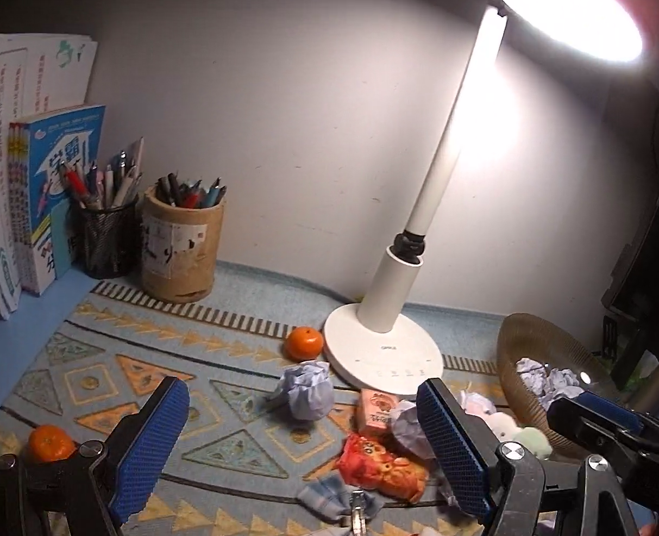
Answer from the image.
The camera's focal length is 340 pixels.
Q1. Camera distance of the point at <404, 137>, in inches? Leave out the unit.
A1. 15.2

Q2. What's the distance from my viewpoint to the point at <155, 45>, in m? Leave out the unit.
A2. 0.307

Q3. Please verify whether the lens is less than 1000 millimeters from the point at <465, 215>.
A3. Yep.

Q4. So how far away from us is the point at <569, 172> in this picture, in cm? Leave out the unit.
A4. 40.3

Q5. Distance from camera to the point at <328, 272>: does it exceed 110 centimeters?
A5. Nope.

